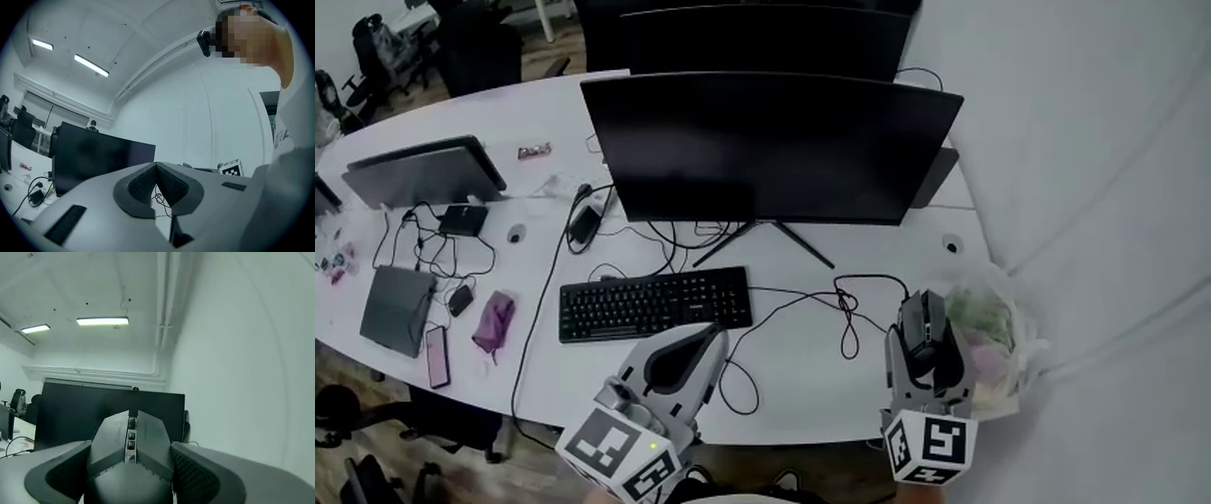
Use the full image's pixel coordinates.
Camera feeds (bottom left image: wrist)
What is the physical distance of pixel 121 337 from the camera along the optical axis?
12.081ft

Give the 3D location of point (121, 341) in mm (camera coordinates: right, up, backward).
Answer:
(-1106, 1139, -3661)

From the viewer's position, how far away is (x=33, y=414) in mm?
1076

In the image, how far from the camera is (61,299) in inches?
86.40

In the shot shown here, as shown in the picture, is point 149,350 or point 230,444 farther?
point 149,350

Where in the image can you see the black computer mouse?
(129, 489)

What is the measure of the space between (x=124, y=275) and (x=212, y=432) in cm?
274.1

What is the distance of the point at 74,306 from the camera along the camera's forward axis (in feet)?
8.223

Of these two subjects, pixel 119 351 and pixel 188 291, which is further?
pixel 119 351

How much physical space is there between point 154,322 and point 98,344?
75.38 inches

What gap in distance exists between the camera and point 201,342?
137.7 centimetres

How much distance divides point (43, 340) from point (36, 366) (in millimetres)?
1422

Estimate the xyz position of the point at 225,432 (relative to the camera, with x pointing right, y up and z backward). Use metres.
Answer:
(0.462, -0.345, -0.751)

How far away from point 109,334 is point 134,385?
179.6 cm

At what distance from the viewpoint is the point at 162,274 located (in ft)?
4.609

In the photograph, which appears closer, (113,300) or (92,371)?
(113,300)

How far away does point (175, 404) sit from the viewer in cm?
43.6

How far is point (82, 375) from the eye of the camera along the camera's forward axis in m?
3.414
